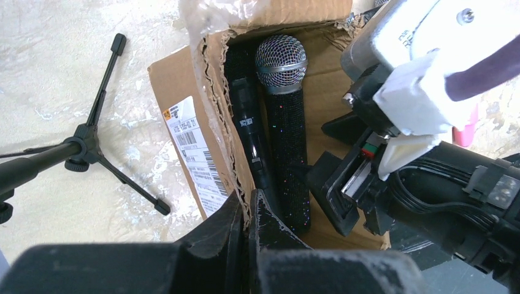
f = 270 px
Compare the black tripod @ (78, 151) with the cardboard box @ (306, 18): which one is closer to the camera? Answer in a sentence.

The black tripod @ (78, 151) and the cardboard box @ (306, 18) differ in depth, and the closer of them is the cardboard box.

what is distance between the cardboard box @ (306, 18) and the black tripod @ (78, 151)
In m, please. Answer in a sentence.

Measured in 3D, the distance from the cardboard box @ (306, 18) to the black tripod @ (78, 151) is 0.248m.

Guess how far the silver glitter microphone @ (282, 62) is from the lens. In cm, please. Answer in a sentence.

From where the picture was taken, the silver glitter microphone @ (282, 62) is about 23.5cm away.

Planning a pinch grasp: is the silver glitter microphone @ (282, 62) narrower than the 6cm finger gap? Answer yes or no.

yes

